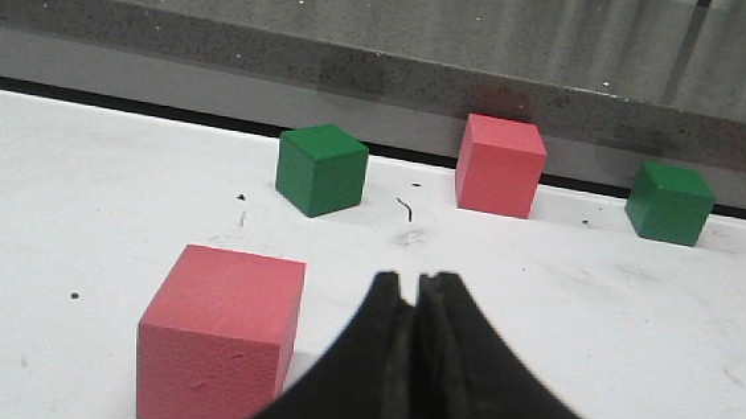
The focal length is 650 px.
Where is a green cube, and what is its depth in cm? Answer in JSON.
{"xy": [320, 169], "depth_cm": 45.6}
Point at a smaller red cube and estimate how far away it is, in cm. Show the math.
Location: (501, 164)
Edges: (491, 213), (509, 120)
Span in pixels = sqrt((509 - 491)^2 + (213 - 120)^2) = 95 px
Physical span: about 8.1 cm
Depth = focal length * physical span / span in pixels = 650 * 8.1 / 95 = 55.4 cm
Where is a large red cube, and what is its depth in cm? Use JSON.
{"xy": [221, 337], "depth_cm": 26.8}
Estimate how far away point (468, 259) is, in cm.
46.3
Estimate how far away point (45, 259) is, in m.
0.378
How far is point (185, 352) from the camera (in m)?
0.272
